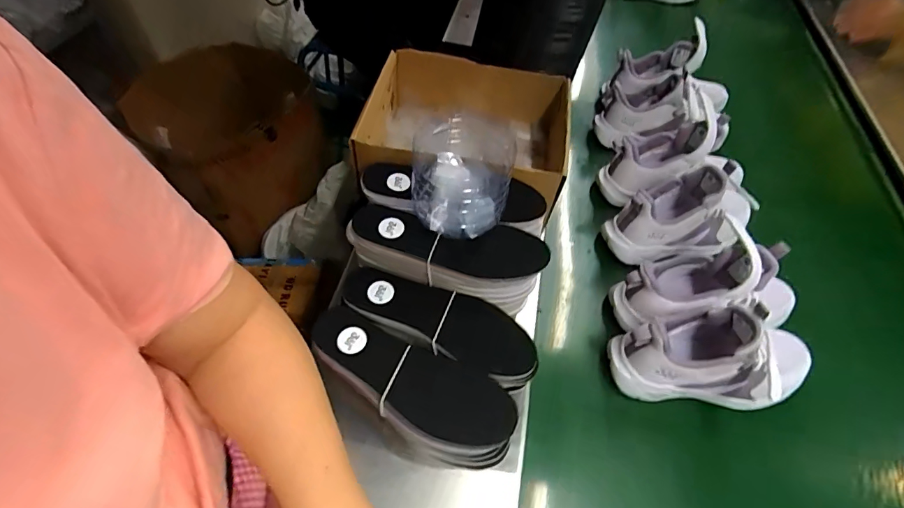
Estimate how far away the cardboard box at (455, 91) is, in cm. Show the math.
Edges: (359, 115), (568, 172)
True size across the view ≈ 29.6 cm
Size in the image = √((568 - 359)² + (172 - 115)²) = 217 px
Focal length ≈ 450 px
Distance from the camera = focal length · true size / size in the image = 450 · 29.6 / 217 = 61.4 cm
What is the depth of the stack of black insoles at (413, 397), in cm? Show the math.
Edges: (310, 339), (510, 438)
True size across the view ≈ 21.3 cm
Size in the image = √((510 - 310)² + (438 - 339)²) = 223 px
Distance from the camera = focal length · true size / size in the image = 450 · 21.3 / 223 = 43.0 cm
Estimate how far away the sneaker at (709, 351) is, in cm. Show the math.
Edges: (607, 356), (811, 356)
True size across the view ≈ 22.1 cm
Size in the image = 811 - 607 = 204 px
Distance from the camera = focal length · true size / size in the image = 450 · 22.1 / 204 = 48.8 cm
